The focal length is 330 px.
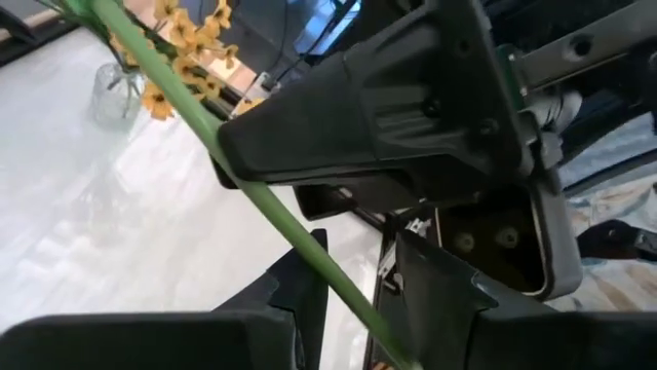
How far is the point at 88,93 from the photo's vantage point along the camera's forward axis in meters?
0.531

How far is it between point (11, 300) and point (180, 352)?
49.1cm

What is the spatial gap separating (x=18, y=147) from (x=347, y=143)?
1.803 ft

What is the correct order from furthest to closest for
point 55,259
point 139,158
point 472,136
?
1. point 139,158
2. point 55,259
3. point 472,136

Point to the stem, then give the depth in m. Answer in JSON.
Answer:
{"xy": [277, 211], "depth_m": 0.085}

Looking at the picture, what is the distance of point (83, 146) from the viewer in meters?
0.490

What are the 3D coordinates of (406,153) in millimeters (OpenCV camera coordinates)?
(22, -10, 100)

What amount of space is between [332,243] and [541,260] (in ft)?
1.997

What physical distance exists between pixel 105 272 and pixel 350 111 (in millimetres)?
482

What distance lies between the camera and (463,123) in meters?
0.103

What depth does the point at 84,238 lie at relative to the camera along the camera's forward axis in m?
0.440

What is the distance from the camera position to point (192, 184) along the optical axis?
0.576m

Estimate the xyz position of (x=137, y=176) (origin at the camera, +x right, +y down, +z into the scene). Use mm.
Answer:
(-307, -19, 521)

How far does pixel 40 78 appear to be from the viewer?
49.4cm

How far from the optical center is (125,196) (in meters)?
0.497

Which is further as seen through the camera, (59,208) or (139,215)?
(139,215)

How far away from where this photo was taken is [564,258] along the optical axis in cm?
12.5
